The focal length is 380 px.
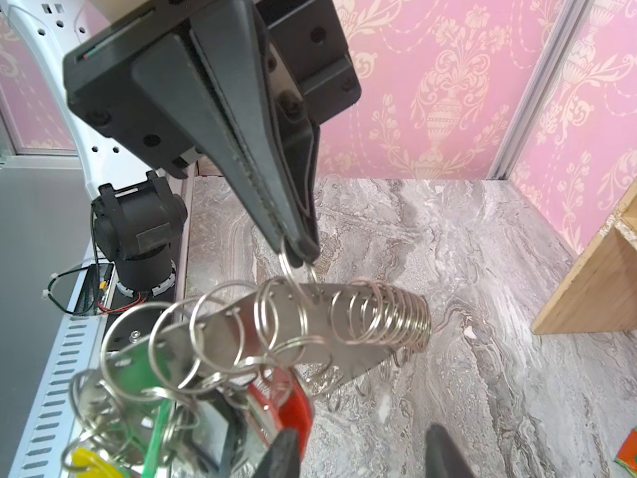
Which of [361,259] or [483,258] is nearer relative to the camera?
[361,259]

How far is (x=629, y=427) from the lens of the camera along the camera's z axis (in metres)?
0.449

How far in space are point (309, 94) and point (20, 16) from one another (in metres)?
0.373

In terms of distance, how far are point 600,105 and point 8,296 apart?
38.54 inches

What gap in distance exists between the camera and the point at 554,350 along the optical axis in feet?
1.719

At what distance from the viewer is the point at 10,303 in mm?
490

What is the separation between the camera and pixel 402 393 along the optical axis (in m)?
0.455

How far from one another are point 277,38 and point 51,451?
1.362 feet

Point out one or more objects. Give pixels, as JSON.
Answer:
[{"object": "keyring", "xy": [343, 364]}, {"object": "keys", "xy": [152, 455]}]

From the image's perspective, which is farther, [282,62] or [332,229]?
[332,229]

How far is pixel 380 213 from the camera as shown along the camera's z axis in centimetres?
71.2

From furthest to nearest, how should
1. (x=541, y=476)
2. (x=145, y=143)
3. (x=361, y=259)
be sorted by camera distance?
(x=361, y=259), (x=541, y=476), (x=145, y=143)

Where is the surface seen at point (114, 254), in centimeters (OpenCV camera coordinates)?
(-21.9, 1.5, 44.0)

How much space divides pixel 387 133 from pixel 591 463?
640 millimetres

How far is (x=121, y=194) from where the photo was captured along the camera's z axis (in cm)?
42.6

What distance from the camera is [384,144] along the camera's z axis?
0.837 metres

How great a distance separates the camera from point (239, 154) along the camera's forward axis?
119 millimetres

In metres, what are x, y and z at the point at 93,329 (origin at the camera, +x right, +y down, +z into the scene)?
(-0.259, 0.099, 0.475)
